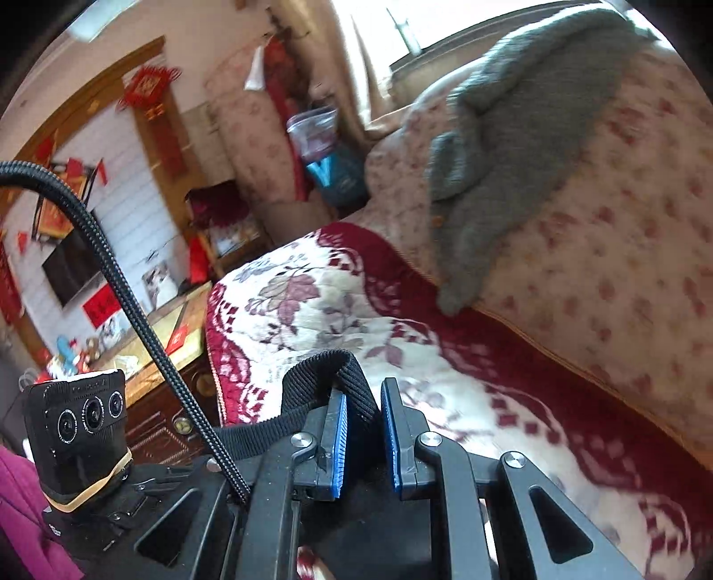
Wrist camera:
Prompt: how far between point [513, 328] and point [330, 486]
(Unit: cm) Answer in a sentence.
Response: Measured in 3D, the distance from point [513, 328] to point [330, 486] is 42.8 centimeters.

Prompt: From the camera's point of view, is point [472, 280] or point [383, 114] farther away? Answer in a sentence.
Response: Of point [383, 114] and point [472, 280], the one farther from the camera is point [383, 114].

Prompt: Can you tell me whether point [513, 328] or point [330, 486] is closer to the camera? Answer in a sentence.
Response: When point [513, 328] and point [330, 486] are compared by distance to the camera, the closer is point [330, 486].

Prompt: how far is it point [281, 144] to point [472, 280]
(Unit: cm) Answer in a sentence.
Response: A straight line from point [281, 144] to point [472, 280] would be 130.6 centimeters long.

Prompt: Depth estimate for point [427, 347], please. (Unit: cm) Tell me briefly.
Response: From the lens, point [427, 347] is about 44.7 centimeters away.

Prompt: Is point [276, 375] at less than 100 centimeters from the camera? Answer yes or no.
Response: yes

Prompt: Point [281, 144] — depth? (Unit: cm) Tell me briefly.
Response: The camera is separated from point [281, 144] by 122.7 centimeters.

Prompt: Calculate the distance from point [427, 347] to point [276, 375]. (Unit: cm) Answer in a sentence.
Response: A string stretched from point [427, 347] to point [276, 375] would measure 28.2 centimeters.

